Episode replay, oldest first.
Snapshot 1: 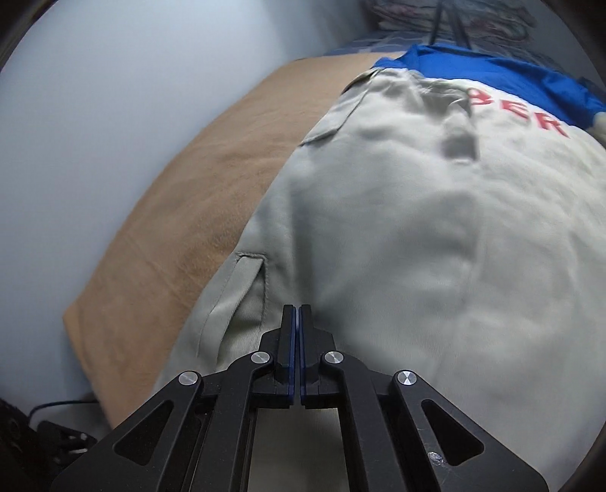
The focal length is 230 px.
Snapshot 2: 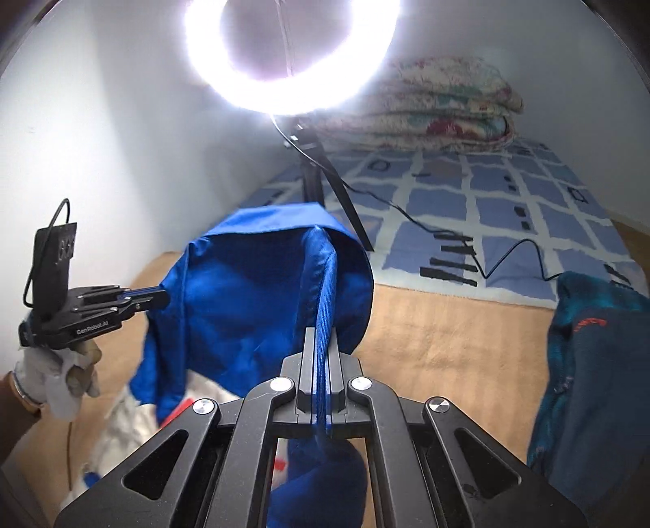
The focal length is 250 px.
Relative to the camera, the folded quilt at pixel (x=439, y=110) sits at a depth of 55.8 centimetres.
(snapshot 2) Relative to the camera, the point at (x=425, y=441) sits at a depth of 5.6 centimetres.
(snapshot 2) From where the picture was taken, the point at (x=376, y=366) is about 20.9 centimetres away.
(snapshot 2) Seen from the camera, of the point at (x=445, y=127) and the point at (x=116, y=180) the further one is the point at (x=445, y=127).
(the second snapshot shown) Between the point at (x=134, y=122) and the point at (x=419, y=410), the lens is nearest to the point at (x=419, y=410).
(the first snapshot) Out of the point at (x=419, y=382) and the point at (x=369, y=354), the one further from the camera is the point at (x=369, y=354).
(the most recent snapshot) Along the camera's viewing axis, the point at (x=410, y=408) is 6.7 centimetres out.
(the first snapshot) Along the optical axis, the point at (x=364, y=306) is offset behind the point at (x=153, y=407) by 5.7 centimetres.
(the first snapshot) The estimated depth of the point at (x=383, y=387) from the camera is 6.2 centimetres.
